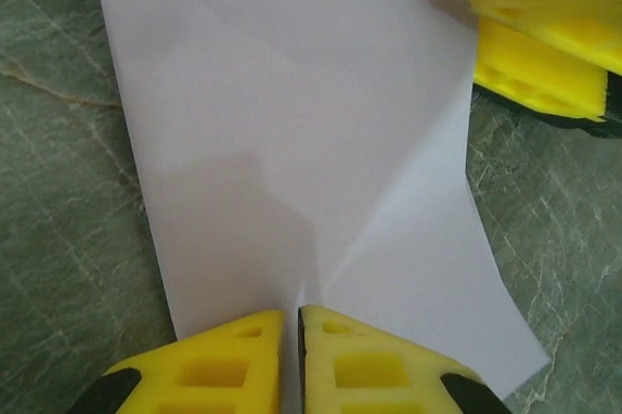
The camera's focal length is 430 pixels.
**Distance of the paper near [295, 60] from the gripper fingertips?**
0.064m

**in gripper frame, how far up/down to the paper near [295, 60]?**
up by 0.051m

